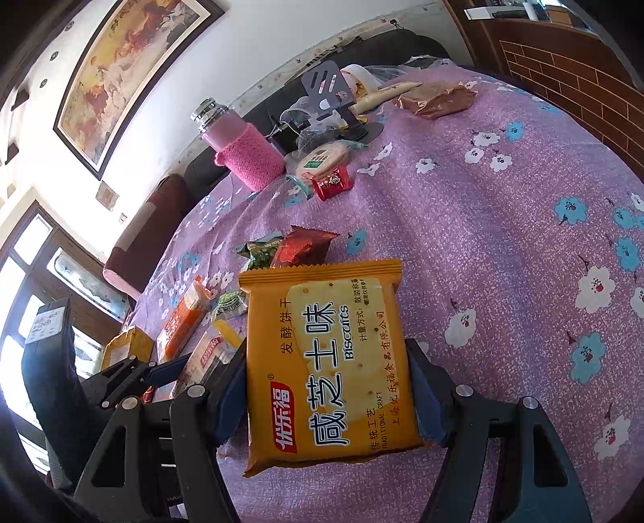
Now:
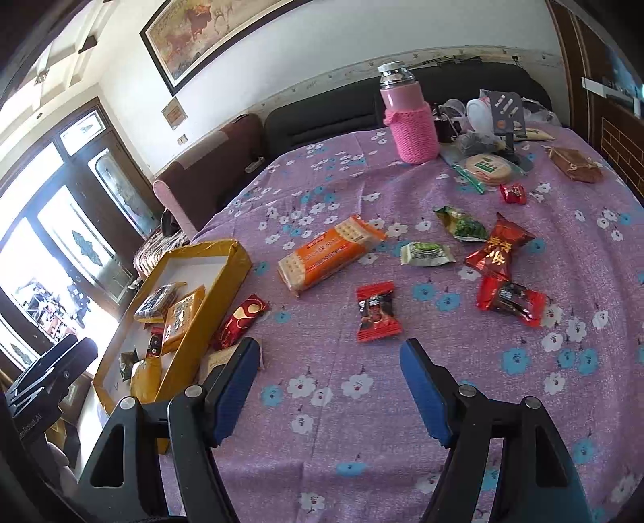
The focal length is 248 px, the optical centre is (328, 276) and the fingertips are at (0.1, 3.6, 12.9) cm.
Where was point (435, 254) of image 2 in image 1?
[236, 303]
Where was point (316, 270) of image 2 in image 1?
[170, 344]
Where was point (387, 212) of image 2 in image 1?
[223, 262]
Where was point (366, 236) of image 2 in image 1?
[197, 299]
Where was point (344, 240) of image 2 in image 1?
[186, 308]
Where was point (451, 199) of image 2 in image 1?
[271, 223]
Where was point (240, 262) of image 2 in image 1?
[141, 343]
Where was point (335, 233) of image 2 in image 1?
[183, 302]
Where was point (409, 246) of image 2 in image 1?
[219, 301]
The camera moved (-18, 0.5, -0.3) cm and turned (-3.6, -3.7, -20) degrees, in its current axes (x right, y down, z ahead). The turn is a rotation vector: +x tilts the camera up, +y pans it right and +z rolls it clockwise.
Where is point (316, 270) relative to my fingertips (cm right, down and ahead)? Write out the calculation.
Same point in image 1: (170, 344)
Lens distortion: too large to triangulate
Estimated depth ≈ 27.2 cm
Right of the camera = (x - centre x) × depth / focal length = (316 - 328) × 27.2 / 248 = -1.3 cm
Down from the camera = (y - centre y) × depth / focal length = (270 - 276) × 27.2 / 248 = -0.7 cm
Offset = (right, down, depth) - fingertips = (-1.3, -0.7, 27.2) - (0.1, 3.6, 12.9) = (-1.4, -4.3, 14.3) cm
Would closing now pinch that exact spot? no
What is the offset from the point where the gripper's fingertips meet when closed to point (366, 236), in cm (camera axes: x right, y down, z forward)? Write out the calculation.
Same point in image 1: (197, 299)
Lens distortion: too large to triangulate
Estimated depth ≈ 27.7 cm
Right of the camera = (x - centre x) × depth / focal length = (366 - 328) × 27.7 / 248 = 4.2 cm
Down from the camera = (y - centre y) × depth / focal length = (236 - 276) × 27.7 / 248 = -4.5 cm
Offset = (right, down, depth) - fingertips = (4.2, -4.5, 27.7) - (0.1, 3.6, 12.9) = (4.1, -8.1, 14.8) cm
Would closing now pinch that exact spot? no
